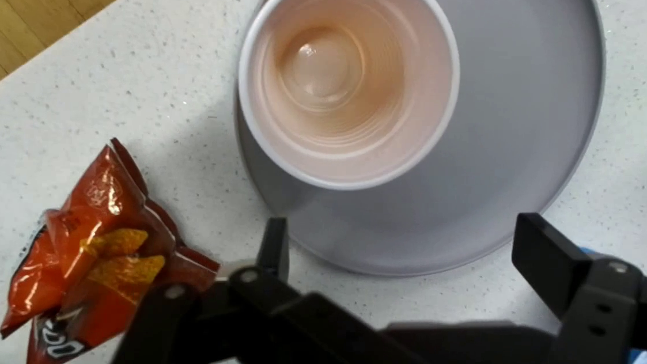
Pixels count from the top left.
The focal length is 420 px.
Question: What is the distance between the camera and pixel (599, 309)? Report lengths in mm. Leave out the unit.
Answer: 89

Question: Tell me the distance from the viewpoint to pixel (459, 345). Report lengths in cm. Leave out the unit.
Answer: 8.8

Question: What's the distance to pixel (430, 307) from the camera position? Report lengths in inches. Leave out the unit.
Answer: 14.6

